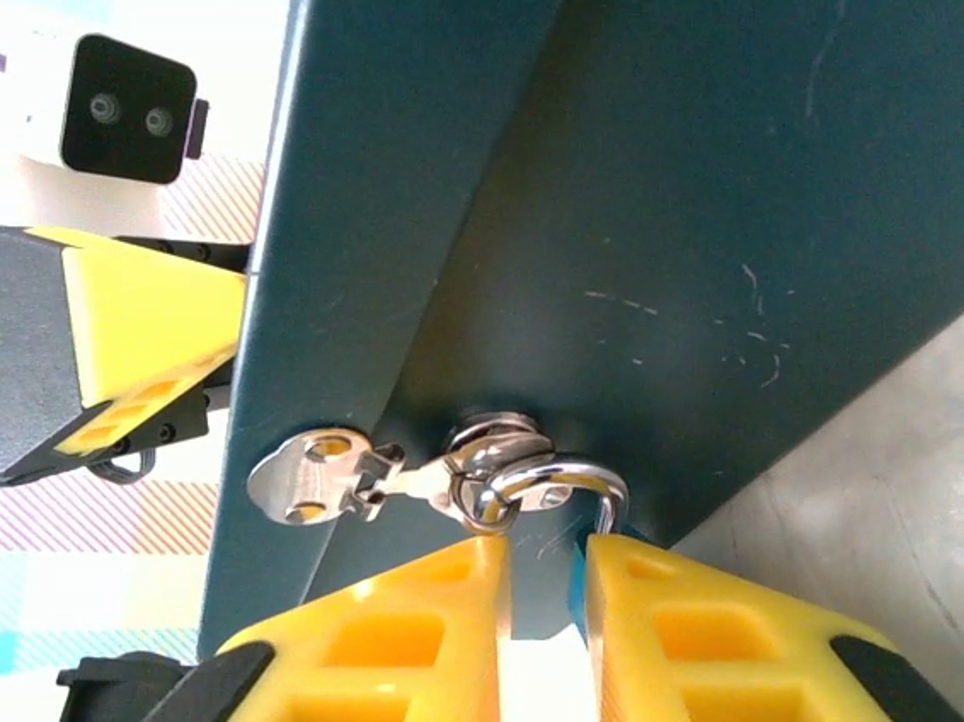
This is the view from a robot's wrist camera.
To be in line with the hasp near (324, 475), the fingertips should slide 0.027 metres left.
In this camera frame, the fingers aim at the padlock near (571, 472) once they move up.
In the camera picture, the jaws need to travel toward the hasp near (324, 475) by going up.
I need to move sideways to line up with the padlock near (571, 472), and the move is 0.003 metres right.
